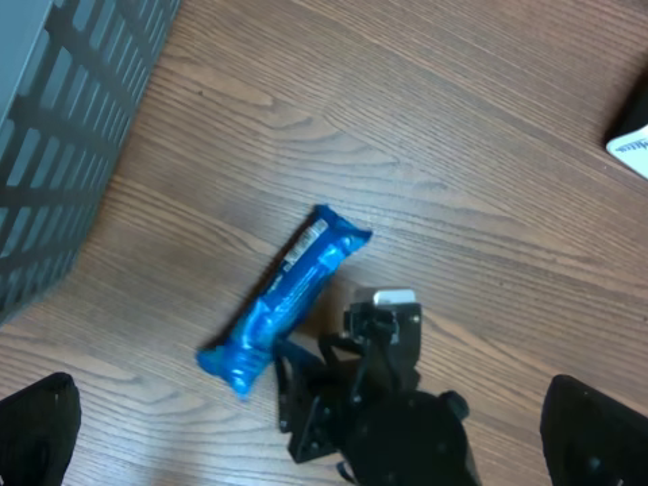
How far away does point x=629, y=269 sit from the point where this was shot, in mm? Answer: about 477 mm
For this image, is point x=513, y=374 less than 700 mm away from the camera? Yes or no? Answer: yes
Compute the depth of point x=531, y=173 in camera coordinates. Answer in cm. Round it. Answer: about 45 cm
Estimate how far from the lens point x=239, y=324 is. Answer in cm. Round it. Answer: about 39 cm
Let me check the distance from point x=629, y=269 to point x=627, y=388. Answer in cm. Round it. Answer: about 13 cm
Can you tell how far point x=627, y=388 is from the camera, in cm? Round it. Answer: about 49 cm
